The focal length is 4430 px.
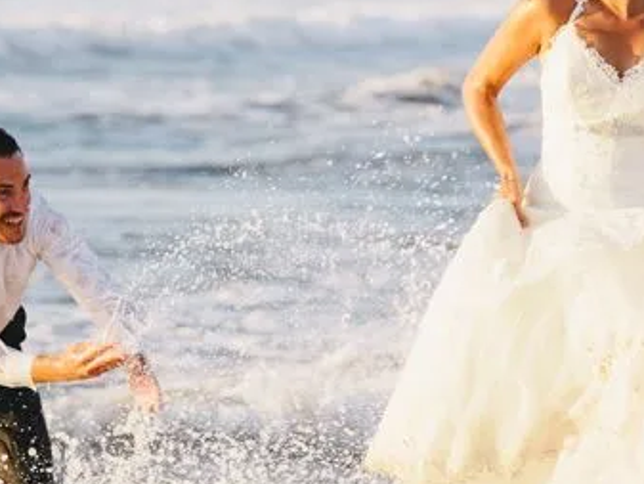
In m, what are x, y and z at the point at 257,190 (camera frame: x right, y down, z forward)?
(-0.51, -0.41, 34.83)

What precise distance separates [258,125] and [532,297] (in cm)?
3144

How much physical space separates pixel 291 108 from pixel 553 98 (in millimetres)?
33807

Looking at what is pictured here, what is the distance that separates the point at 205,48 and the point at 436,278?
34367mm

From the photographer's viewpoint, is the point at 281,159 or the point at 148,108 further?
the point at 148,108

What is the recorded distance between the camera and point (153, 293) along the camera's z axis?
2405cm

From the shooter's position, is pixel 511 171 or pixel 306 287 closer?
pixel 511 171

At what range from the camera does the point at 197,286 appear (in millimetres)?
23778

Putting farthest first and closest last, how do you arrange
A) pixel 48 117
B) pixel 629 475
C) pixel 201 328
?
pixel 48 117 > pixel 201 328 > pixel 629 475

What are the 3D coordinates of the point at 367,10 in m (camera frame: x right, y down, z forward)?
(0.70, -3.53, 67.81)

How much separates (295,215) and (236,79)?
22266mm

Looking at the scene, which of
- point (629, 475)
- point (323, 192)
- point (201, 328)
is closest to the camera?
point (629, 475)

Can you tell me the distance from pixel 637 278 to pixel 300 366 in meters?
8.55

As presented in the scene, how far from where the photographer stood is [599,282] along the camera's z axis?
12.2m

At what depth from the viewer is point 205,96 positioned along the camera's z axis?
159ft

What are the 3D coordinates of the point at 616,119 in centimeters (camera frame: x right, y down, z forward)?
(83, -34, 1248)

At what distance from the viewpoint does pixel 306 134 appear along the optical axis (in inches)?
1674

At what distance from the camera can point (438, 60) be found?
190ft

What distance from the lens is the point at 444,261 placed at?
24798 mm

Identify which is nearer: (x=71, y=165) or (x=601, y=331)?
(x=601, y=331)

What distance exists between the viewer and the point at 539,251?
40.5 ft

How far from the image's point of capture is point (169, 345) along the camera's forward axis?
70.4 ft

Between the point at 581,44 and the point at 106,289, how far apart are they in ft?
5.13
